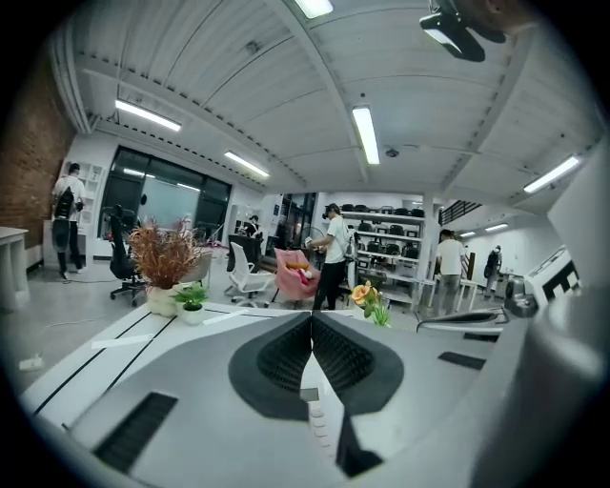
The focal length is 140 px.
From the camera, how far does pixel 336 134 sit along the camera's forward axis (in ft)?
6.675

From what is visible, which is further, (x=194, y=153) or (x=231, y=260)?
(x=194, y=153)

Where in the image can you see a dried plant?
[165,255]

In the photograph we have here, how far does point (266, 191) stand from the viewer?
15.288 ft

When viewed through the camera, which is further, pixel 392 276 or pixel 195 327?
pixel 392 276

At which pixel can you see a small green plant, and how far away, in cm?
(191, 298), 29.2 cm

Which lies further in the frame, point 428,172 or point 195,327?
point 428,172

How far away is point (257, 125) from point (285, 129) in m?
0.480

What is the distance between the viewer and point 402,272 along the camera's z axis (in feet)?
8.762

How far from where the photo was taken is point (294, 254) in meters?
2.516

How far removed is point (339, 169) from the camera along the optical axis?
3.129m

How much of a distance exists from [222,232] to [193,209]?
1.088 metres

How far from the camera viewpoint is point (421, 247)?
266.1 centimetres

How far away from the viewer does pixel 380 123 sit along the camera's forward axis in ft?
5.111

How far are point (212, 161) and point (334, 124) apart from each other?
339.7cm

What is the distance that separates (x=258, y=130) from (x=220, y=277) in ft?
9.344

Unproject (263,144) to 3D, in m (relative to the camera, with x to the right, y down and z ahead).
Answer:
(-0.891, -1.971, 2.515)

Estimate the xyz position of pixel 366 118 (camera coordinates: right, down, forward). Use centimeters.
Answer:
(65.6, -138.3, 125.4)

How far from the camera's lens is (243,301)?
170.6 centimetres
